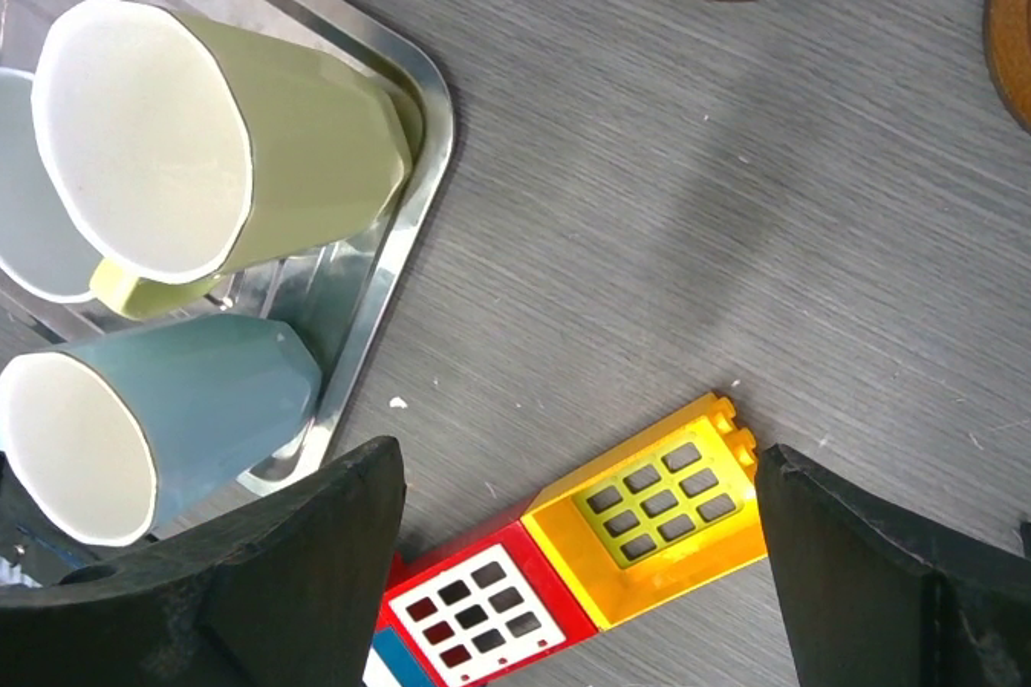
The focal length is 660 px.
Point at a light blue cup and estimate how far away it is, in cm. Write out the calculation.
Position in the image: (143, 412)
Opposite edges: (111, 334), (211, 490)
Apparent size = √((211 − 111)² + (490 − 334)²) = 185 px
Physical size ≈ 7.4 cm
Distance from the camera = focal length × physical size ÷ apparent size = 660 × 7.4 ÷ 185 = 26.4 cm
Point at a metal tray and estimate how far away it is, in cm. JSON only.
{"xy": [326, 289], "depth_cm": 33.3}
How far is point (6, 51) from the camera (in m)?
0.348
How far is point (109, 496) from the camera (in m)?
0.271
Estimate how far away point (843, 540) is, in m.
0.098
